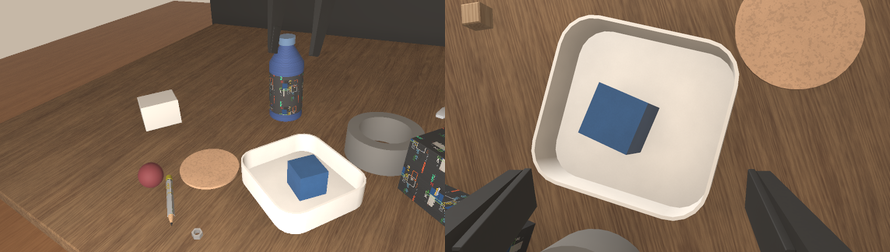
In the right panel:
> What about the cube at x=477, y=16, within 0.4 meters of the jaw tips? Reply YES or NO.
YES.
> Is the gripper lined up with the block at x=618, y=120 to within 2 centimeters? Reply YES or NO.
NO.
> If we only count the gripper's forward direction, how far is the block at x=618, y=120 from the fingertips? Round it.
15 centimeters.
